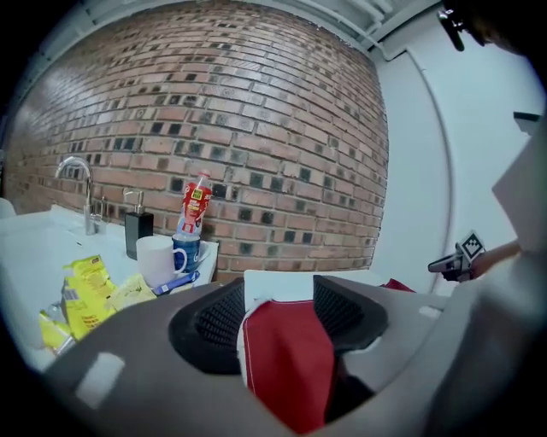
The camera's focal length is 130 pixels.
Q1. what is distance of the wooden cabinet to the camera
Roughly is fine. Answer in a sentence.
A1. I can't answer that: there isn't a wooden cabinet in the photo.

Q2. Taking depth into account, what's the distance between the point at (x=275, y=324) and the red bottle near (x=196, y=202)? Roughly is fine. Answer in a sentence.
A2. My estimate is 12 in.

